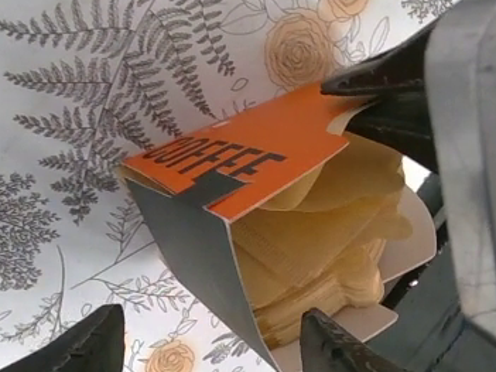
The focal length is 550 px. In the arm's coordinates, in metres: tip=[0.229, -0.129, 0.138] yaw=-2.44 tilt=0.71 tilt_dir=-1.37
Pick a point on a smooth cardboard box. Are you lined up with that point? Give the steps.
Smooth cardboard box: pixel (236, 163)
Spot straight below the gripper: (110, 225)
Gap right in the picture ≈ 0.030 m
Gap up in the picture ≈ 0.037 m
Picture right, in the arm's axes = (cos(yaw), sin(yaw)) = (cos(-2.44), sin(-2.44)) = (-0.764, -0.645)
Picture up, in the arm's axes = (-sin(yaw), cos(yaw)) = (0.645, -0.764)
Move = gap right · picture right + gap up · picture up = 0.030 · (-0.764, -0.645) + 0.037 · (0.645, -0.764) = (0.001, -0.048) m
New position = tip + move = (0.229, -0.129) + (0.001, -0.048) = (0.230, -0.177) m
Distance to move = √(0.001² + (-0.048)²) = 0.048 m
Lined up (within 0.02 m)? 0.048 ≥ 0.02, so no
